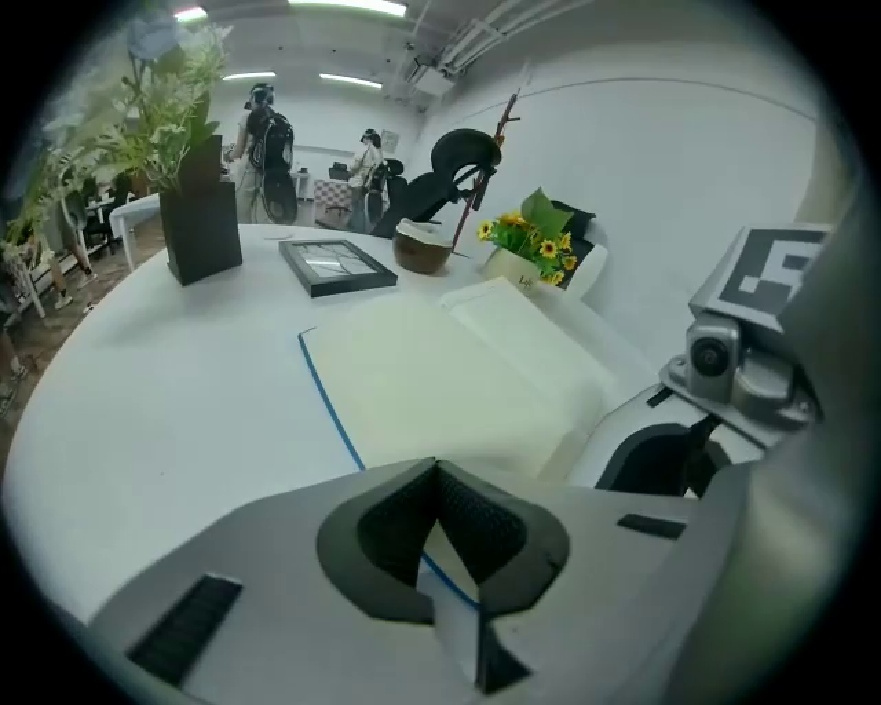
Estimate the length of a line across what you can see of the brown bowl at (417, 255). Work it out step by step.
True span: about 8.4 cm
Edges: (393, 245), (444, 263)
Apparent span = sqrt((444 - 393)^2 + (263 - 245)^2) = 54 px
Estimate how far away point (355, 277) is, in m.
0.22
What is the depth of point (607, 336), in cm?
48.3
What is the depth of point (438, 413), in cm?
13.3
